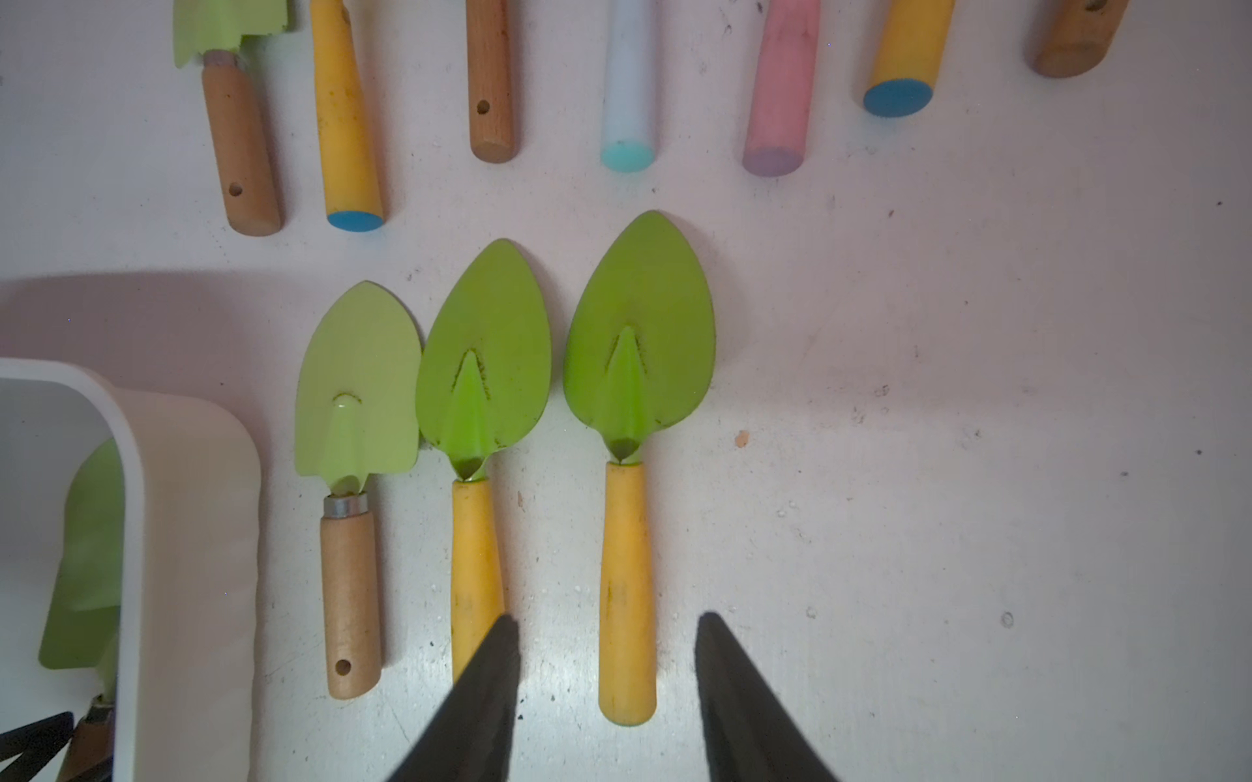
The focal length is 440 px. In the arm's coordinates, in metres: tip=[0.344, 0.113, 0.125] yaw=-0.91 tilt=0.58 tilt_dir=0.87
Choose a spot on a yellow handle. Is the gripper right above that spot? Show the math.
Yellow handle: at (628, 604)
Spot straight below the gripper: (635, 542)
Gap right in the picture ≈ -0.004 m
Gap up in the picture ≈ -0.023 m
Picture right, in the arm's axes = (cos(yaw), sin(yaw)) = (cos(-0.91), sin(-0.91)) = (0.614, -0.790)
Picture up, in the arm's axes = (-sin(yaw), cos(yaw)) = (0.790, 0.614)
Move = gap right × picture right + gap up × picture up = -0.004 × (0.614, -0.790) + (-0.023) × (0.790, 0.614) = (-0.021, -0.011) m
New position = tip + move = (0.344, 0.113) + (-0.021, -0.011) = (0.323, 0.102) m
Distance to move = √((-0.021)² + (-0.011)²) = 0.024 m
Lined up (within 0.02 m)? 0.024 ≥ 0.02, so no
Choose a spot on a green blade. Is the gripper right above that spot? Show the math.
Green blade: at (641, 346)
Spot straight below the gripper: (635, 542)
Gap right in the picture ≈ 0.002 m
Gap up in the picture ≈ 0.078 m
Picture right, in the arm's axes = (cos(yaw), sin(yaw)) = (cos(-0.91), sin(-0.91)) = (0.614, -0.790)
Picture up, in the arm's axes = (-sin(yaw), cos(yaw)) = (0.790, 0.614)
Move = gap right × picture right + gap up × picture up = 0.002 × (0.614, -0.790) + 0.078 × (0.790, 0.614) = (0.063, 0.046) m
New position = tip + move = (0.344, 0.113) + (0.063, 0.046) = (0.407, 0.159) m
Distance to move = √(0.063² + 0.046²) = 0.078 m
Lined up (within 0.02 m)? 0.078 ≥ 0.02, so no
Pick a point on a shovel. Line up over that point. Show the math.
Shovel: at (362, 356)
Spot straight below the gripper: (635, 542)
Gap right in the picture ≈ -0.140 m
Gap up in the picture ≈ 0.079 m
Picture right, in the arm's axes = (cos(yaw), sin(yaw)) = (cos(-0.91), sin(-0.91)) = (0.614, -0.790)
Picture up, in the arm's axes = (-sin(yaw), cos(yaw)) = (0.790, 0.614)
Move = gap right × picture right + gap up × picture up = -0.140 × (0.614, -0.790) + 0.079 × (0.790, 0.614) = (-0.024, 0.159) m
New position = tip + move = (0.344, 0.113) + (-0.024, 0.159) = (0.320, 0.272) m
Distance to move = √((-0.024)² + 0.159²) = 0.161 m
Already lined up (within 0.02 m)? 0.161 ≥ 0.02, so no
